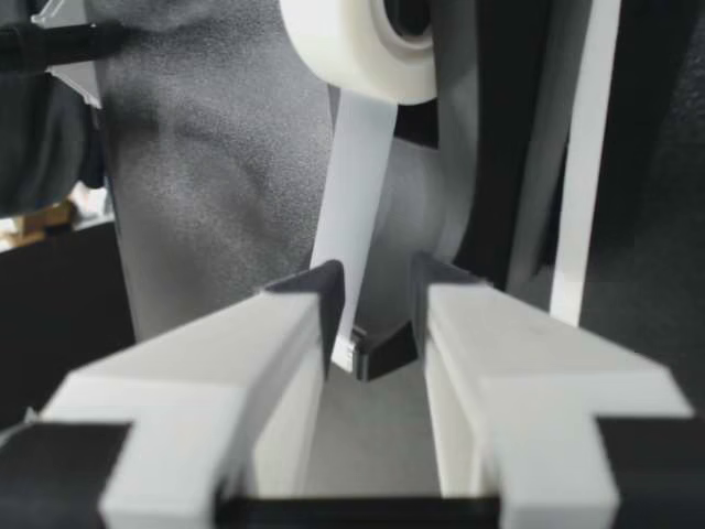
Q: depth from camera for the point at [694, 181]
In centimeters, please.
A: Its depth is about 15.6 centimeters.
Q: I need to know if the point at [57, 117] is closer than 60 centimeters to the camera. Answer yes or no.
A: no
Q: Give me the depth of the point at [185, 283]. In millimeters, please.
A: 392 millimeters from the camera.
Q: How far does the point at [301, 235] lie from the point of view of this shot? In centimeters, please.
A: 28.6 centimeters or so.
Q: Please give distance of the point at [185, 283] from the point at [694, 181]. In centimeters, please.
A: I'd say 29.0 centimeters.
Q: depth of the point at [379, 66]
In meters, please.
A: Depth: 0.149 meters.
